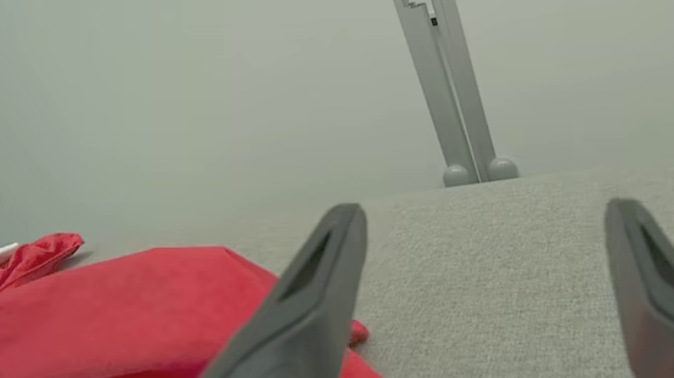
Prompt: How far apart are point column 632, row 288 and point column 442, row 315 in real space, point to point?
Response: ~0.260 m

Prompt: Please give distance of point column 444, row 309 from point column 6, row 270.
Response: ~0.454 m

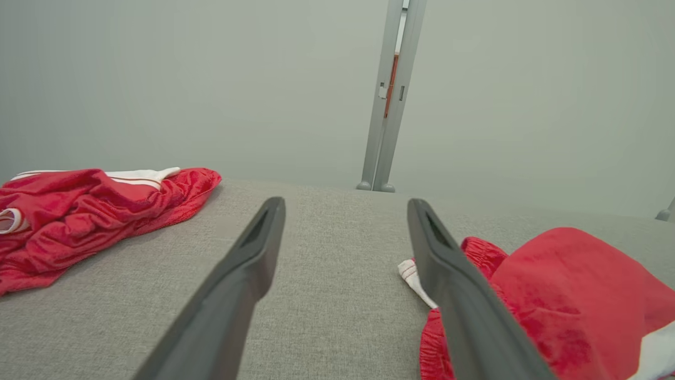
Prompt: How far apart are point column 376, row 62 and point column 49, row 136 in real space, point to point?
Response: ~0.835 m

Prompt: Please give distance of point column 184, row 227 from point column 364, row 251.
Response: ~0.209 m

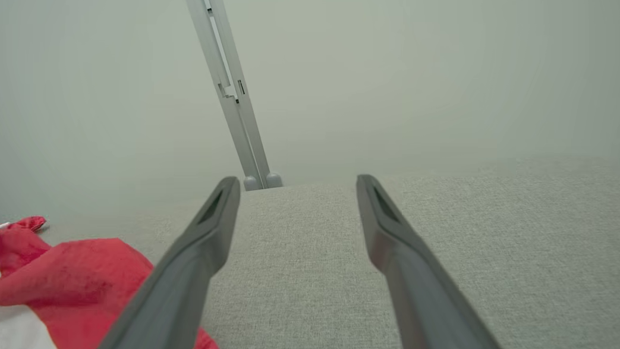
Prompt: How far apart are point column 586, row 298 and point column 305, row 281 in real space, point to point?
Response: ~0.217 m

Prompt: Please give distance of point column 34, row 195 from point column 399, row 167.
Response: ~1.159 m

